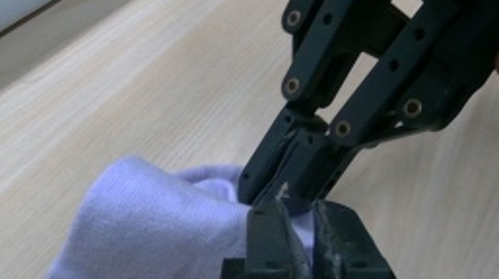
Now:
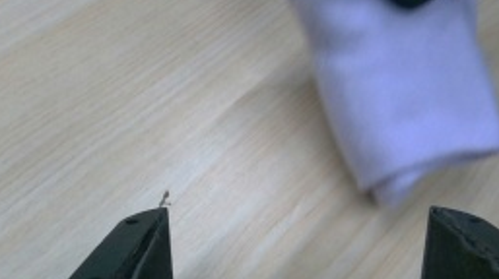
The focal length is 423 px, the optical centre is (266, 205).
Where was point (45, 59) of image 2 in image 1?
out of view
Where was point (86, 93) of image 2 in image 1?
out of view
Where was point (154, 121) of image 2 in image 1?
out of view
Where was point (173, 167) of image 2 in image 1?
out of view
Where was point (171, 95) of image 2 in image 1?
out of view
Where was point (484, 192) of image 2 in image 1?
out of view
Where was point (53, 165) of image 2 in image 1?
out of view
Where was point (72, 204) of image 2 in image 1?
out of view
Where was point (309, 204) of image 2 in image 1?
out of view
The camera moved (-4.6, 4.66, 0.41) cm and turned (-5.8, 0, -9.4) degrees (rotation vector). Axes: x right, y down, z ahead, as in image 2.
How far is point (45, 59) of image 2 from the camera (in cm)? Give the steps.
Match in image 1: out of view, so can't triangulate
Depth by eye ≈ 14.3 cm
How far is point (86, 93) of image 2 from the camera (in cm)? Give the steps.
Match in image 1: out of view, so can't triangulate
Depth by eye ≈ 14.0 cm
